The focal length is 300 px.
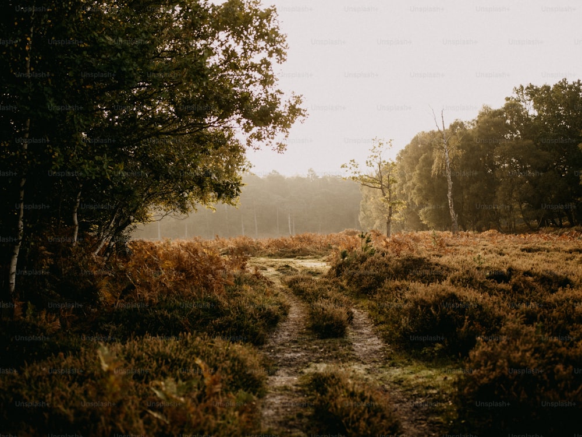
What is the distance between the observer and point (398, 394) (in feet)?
14.6

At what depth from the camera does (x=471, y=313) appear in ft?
19.7

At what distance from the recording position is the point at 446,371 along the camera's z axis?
15.9 feet

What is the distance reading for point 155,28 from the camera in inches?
265

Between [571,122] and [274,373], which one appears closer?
[274,373]

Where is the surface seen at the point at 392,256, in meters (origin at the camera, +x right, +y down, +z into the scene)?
(3.94, 1.46, 11.50)

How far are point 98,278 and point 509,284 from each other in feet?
33.7

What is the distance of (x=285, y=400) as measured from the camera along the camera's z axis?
4301 mm

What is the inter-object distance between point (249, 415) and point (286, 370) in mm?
1651

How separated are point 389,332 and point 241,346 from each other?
329cm

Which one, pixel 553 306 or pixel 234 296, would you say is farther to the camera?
pixel 234 296

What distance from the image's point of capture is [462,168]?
33625 mm

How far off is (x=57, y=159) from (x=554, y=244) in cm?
1914

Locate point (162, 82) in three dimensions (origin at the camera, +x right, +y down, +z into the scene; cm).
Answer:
(-272, -287, 626)

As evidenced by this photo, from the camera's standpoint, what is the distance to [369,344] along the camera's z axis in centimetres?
628

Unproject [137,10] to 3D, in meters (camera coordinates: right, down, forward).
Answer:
(-3.61, -4.87, 6.96)

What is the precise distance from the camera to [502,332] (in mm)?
5121

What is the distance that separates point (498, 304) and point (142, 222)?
11.4 m

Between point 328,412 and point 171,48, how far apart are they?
8.66 m

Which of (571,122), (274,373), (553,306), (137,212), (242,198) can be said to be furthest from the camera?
(242,198)

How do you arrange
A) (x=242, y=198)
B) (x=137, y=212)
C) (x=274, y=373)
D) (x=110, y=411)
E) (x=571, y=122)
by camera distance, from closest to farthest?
(x=110, y=411), (x=274, y=373), (x=137, y=212), (x=571, y=122), (x=242, y=198)

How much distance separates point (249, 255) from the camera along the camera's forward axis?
19.3 m

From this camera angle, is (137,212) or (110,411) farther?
(137,212)
